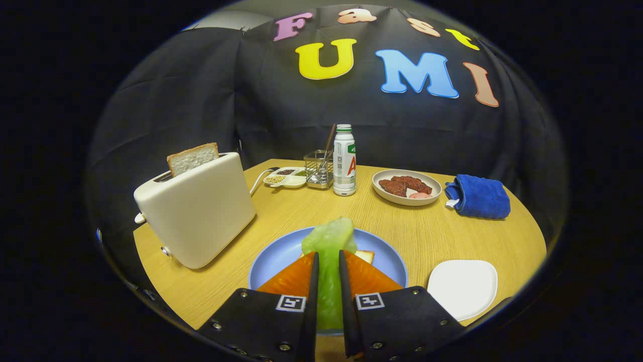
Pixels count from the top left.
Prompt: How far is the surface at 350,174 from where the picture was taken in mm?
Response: approximately 419 mm

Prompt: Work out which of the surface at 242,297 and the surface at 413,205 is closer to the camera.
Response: the surface at 242,297

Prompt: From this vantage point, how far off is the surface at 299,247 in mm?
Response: approximately 247 mm

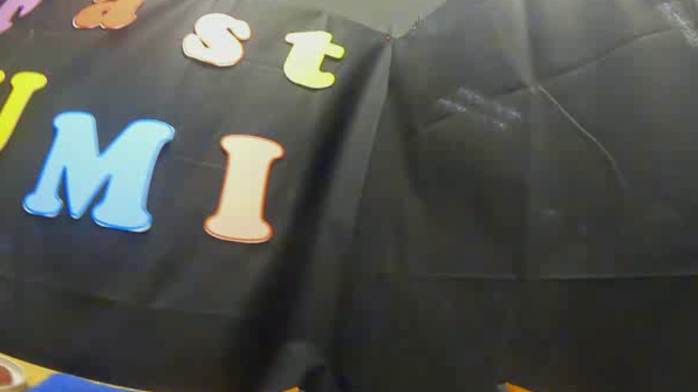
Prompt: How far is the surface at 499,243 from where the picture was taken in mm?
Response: approximately 547 mm

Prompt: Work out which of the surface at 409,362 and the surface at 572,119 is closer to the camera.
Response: the surface at 572,119

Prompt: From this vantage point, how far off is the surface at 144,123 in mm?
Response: approximately 874 mm

